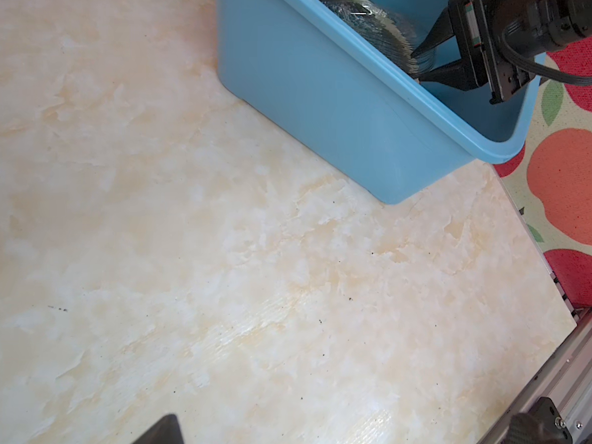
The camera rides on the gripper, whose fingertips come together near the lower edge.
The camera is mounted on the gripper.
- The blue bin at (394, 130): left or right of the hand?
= right
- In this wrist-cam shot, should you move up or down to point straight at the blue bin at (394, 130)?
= up
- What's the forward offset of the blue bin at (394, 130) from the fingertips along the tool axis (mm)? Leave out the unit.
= 263
